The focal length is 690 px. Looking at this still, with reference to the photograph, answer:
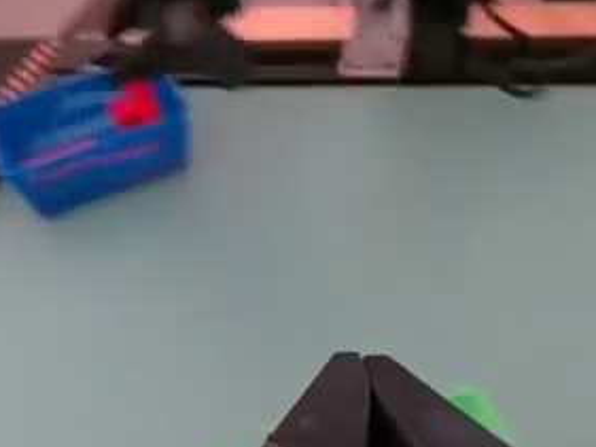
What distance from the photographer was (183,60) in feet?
1.387

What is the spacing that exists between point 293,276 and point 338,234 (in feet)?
0.163

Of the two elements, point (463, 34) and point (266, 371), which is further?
point (463, 34)

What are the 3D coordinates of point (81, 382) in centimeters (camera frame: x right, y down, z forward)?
(-13.4, 9.9, 42.0)

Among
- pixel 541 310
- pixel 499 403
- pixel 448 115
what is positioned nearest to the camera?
pixel 499 403

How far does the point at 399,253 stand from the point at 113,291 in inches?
7.90

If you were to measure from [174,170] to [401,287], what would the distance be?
0.222 m

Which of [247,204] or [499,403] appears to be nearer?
[499,403]

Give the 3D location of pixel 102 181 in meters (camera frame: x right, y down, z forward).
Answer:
(-0.153, -0.032, 0.543)

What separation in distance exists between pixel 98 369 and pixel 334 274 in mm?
165

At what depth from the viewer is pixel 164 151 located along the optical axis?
547 mm

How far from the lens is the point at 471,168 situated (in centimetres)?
53.1

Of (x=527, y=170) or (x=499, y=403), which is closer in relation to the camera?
(x=499, y=403)

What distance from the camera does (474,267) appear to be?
1.493 feet

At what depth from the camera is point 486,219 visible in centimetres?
48.9

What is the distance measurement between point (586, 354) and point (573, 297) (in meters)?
0.045

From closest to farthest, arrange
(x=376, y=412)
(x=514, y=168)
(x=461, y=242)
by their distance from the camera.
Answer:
(x=376, y=412) → (x=461, y=242) → (x=514, y=168)

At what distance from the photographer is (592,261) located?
1.464 ft

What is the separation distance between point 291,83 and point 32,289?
30.1cm

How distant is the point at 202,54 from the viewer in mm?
419

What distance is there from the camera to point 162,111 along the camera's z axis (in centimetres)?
57.6

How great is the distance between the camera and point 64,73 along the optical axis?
695mm

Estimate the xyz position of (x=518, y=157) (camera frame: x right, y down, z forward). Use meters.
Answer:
(0.171, -0.050, 0.535)
